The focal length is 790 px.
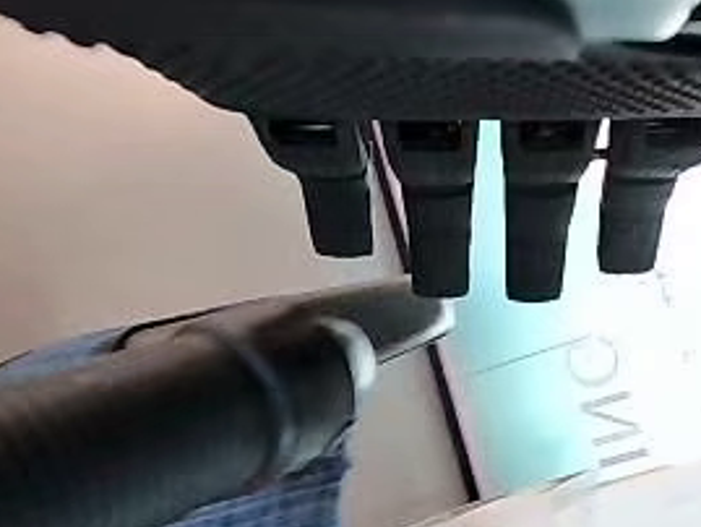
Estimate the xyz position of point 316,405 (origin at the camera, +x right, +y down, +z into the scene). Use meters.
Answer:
(-0.005, 0.022, 0.125)

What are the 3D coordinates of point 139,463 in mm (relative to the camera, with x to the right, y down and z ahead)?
(-23, 22, 90)

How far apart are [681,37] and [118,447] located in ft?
0.22

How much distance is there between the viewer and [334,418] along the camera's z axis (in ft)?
0.43

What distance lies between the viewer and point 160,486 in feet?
0.30

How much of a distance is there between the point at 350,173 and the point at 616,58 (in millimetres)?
71

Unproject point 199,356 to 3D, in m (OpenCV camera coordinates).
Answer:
(-0.020, 0.013, 0.110)

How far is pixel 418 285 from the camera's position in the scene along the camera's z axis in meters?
0.16

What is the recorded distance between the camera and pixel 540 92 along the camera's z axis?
75mm

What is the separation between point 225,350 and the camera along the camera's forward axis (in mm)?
113

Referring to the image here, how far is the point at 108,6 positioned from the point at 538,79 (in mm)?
35

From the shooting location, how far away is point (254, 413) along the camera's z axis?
0.11 meters

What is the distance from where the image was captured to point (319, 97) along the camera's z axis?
8.3 centimetres

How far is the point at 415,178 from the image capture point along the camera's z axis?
13.5 cm

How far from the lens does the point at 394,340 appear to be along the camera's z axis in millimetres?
156
